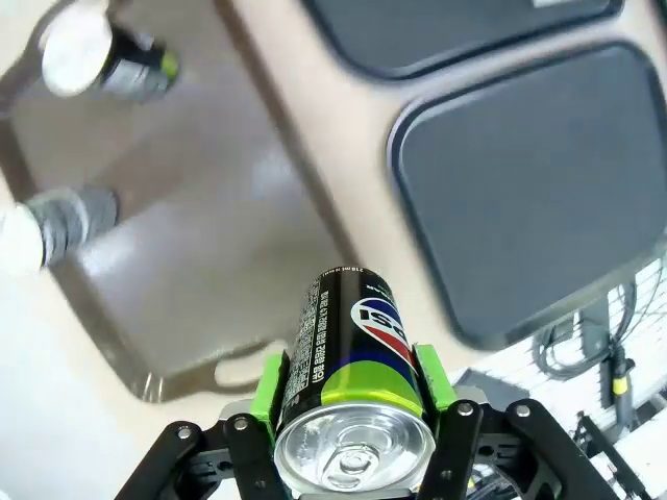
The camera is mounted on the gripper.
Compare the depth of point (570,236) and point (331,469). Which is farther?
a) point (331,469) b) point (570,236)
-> b
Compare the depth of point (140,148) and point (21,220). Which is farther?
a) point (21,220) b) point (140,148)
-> b
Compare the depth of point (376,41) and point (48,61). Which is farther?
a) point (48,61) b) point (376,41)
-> b
